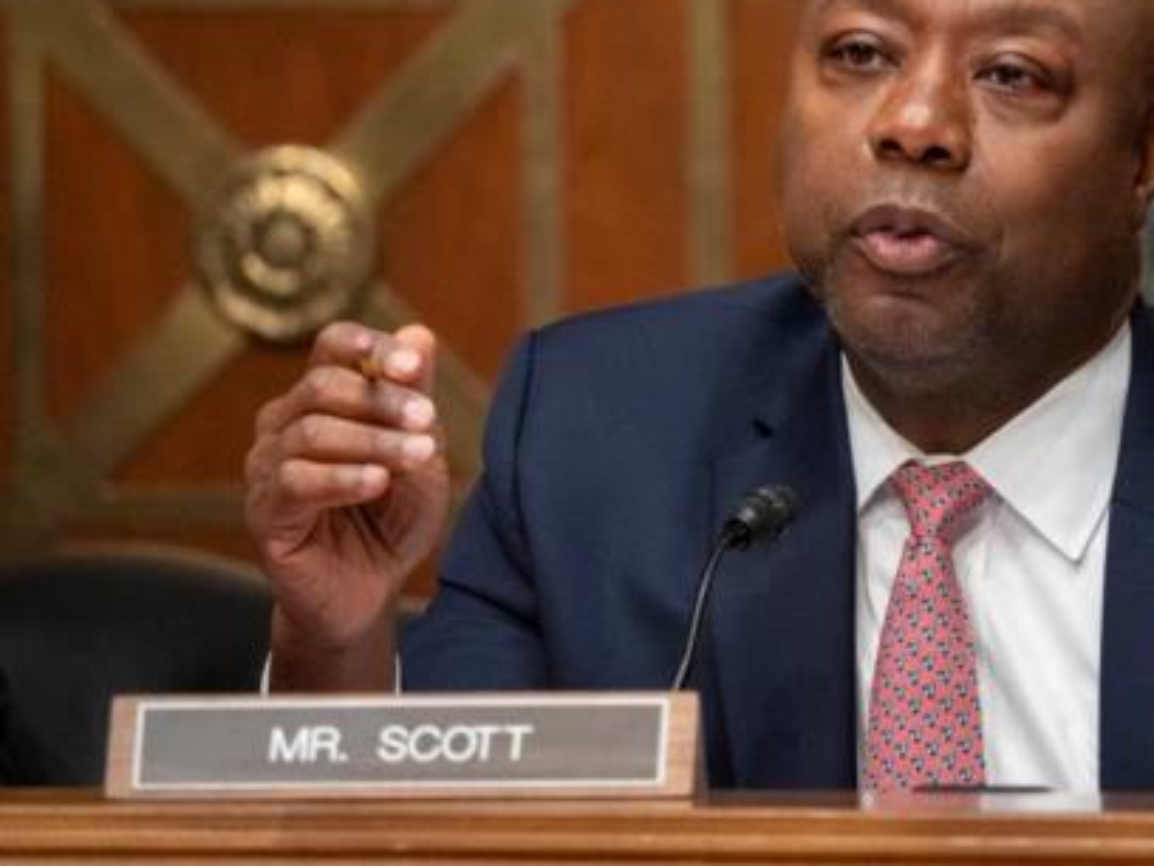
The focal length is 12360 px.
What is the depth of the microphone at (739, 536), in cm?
492.4
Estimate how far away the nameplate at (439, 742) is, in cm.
469.6
